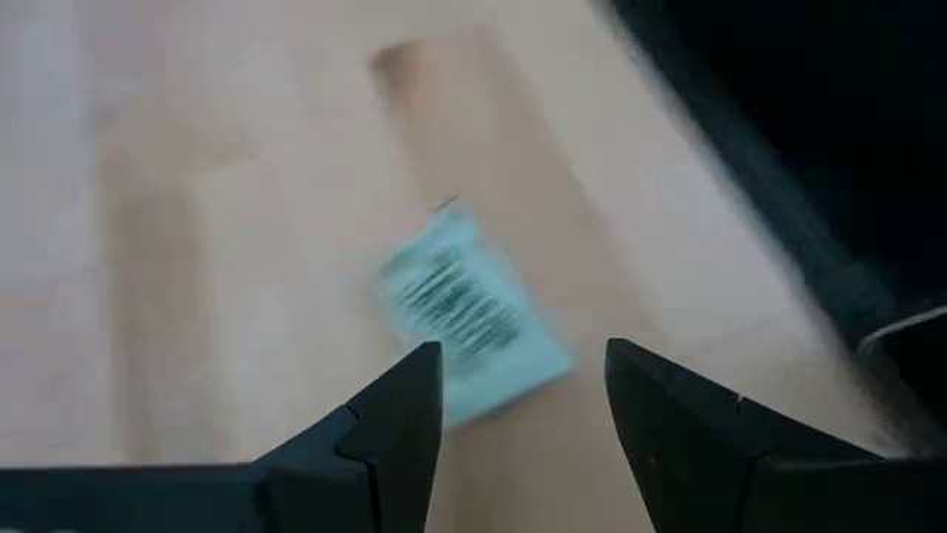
| the sachet offset left or right of the fingertips | left 0.5 inches |
| sensor-to-sachet distance | 4.7 inches |
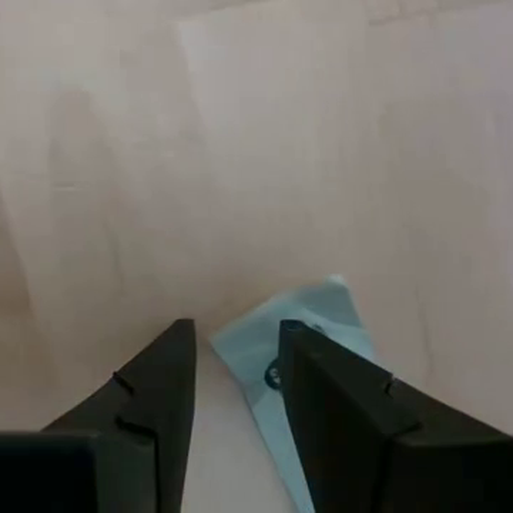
| sensor-to-sachet at <230, 346> distance | 4.7 inches |
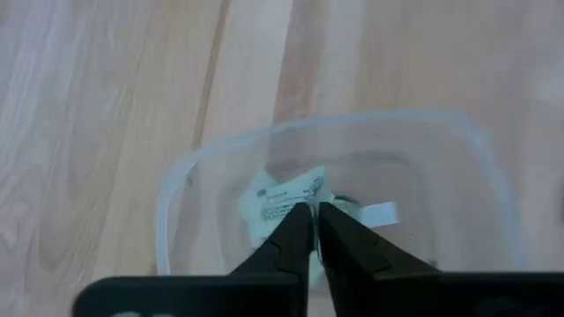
| sensor-to-oval tub at <181, 184> distance | 7.1 inches |
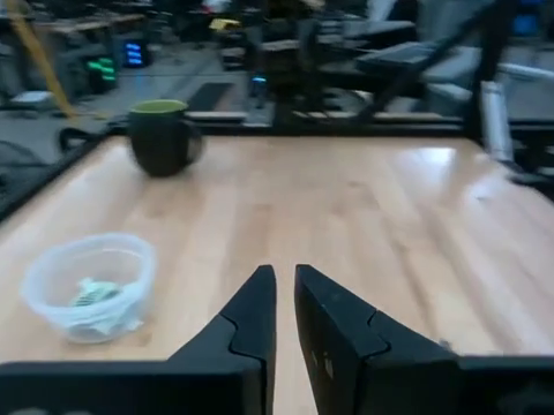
| sensor-to-round cup distance | 14.1 inches |
